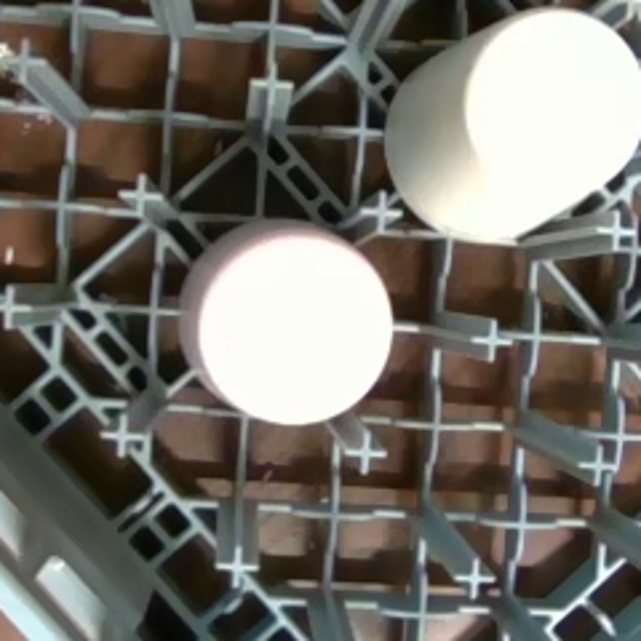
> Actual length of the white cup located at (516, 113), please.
Roughly 9.1cm.
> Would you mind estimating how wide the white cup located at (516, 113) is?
Something like 6.1cm.
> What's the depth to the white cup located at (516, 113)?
I'd estimate 25.7cm.
